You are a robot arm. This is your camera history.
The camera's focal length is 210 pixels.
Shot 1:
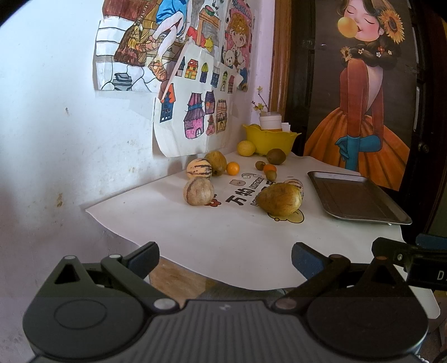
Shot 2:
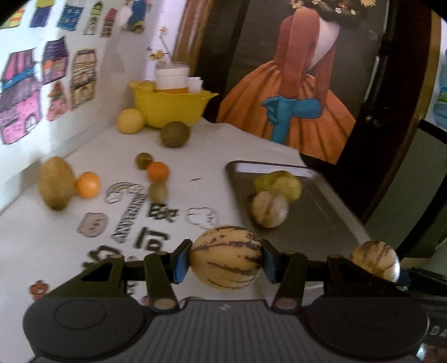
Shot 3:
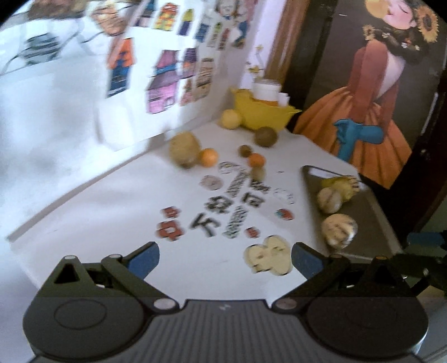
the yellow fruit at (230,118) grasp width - 56 millimeters.
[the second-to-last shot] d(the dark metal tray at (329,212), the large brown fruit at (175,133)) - 315 millimeters.
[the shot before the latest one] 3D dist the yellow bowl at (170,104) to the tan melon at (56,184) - 293 millimeters.
